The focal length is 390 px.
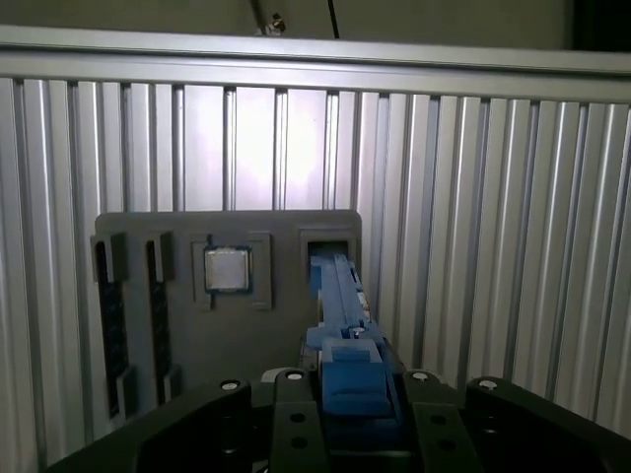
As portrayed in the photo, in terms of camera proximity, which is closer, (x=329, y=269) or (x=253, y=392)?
(x=253, y=392)

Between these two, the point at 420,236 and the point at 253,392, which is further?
the point at 420,236

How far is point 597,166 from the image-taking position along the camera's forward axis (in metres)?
0.310

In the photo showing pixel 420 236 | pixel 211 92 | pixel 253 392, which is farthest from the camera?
pixel 420 236

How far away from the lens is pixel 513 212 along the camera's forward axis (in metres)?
0.312

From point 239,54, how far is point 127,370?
256 millimetres

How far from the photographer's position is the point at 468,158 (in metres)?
0.305

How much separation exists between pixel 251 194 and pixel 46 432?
0.872 feet

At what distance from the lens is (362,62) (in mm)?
292

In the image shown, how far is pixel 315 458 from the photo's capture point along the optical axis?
0.252ft

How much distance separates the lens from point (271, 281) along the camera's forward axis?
29.9 centimetres

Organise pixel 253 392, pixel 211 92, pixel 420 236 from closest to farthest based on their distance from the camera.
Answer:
pixel 253 392 → pixel 211 92 → pixel 420 236

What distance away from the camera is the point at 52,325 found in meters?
0.312

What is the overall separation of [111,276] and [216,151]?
0.119 m

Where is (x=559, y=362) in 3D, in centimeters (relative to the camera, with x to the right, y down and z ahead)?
(20.9, 10.4, 33.2)

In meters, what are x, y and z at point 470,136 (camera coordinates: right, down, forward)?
(0.120, -0.082, 0.302)

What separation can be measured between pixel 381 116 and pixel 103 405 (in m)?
0.328

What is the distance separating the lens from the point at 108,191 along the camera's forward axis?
0.299 m

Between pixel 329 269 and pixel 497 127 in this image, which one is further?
pixel 497 127

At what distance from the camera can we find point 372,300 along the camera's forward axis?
1.040 ft

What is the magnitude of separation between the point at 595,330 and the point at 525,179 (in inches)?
5.77

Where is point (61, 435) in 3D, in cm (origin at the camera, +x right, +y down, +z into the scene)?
(-21.5, 16.4, 32.5)

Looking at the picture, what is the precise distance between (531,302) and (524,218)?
7.1 cm
